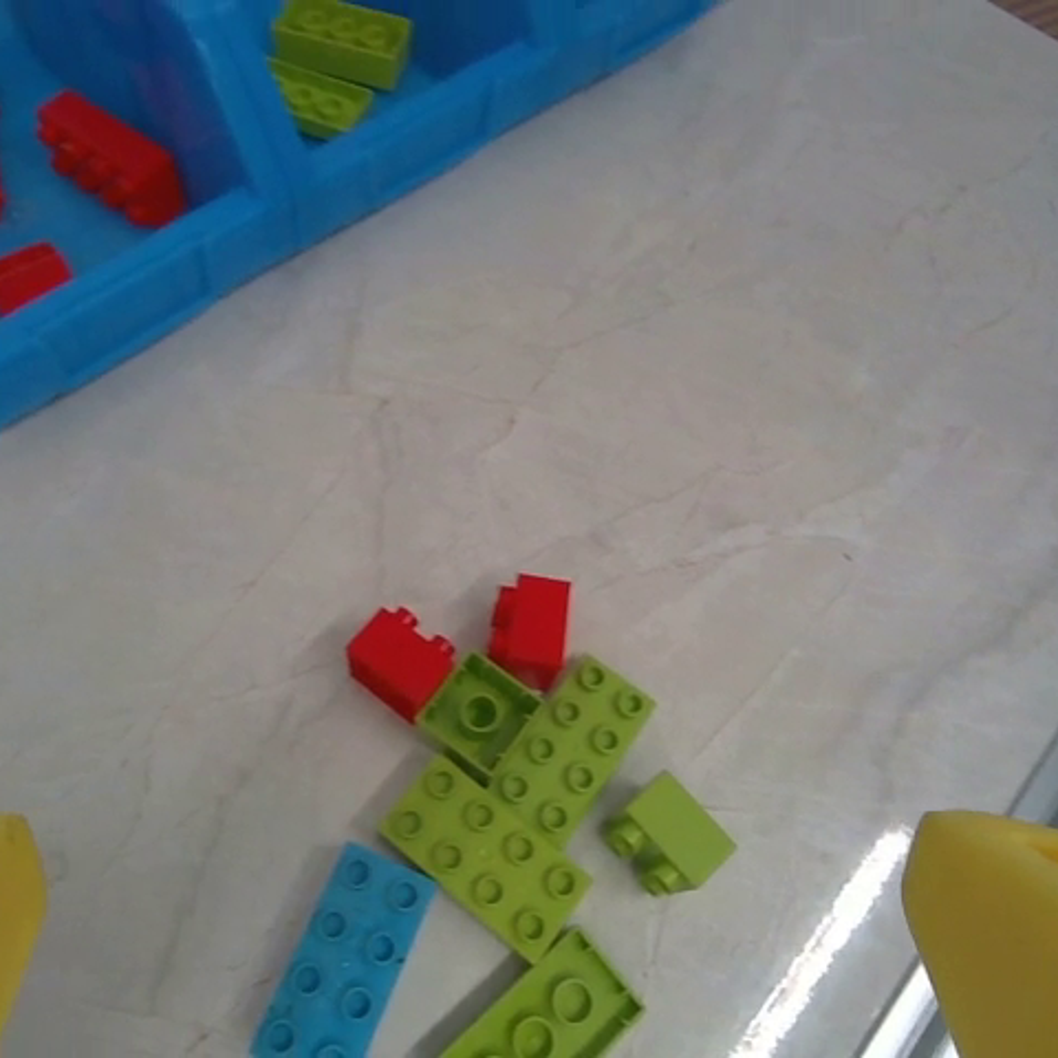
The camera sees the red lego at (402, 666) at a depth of 28.4 cm.
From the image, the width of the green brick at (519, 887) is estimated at 3.0 cm.
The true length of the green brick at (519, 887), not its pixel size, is 6.2 cm.
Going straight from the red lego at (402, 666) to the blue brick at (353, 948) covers 8.6 cm.
